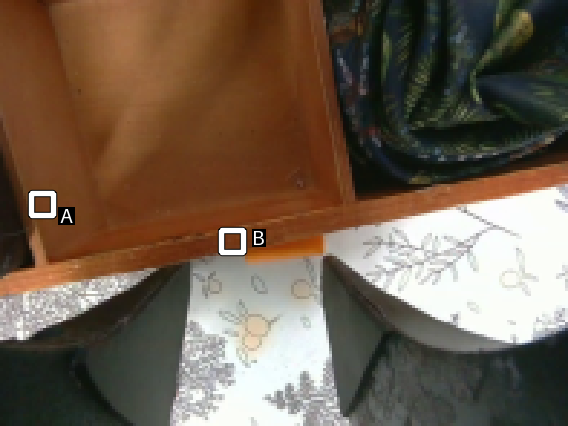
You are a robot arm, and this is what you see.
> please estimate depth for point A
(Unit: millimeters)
Roughly 99 millimetres from the viewpoint.
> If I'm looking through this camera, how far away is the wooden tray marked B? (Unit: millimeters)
It's 103 millimetres away.
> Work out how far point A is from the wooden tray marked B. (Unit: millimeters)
It comes to 52 millimetres.
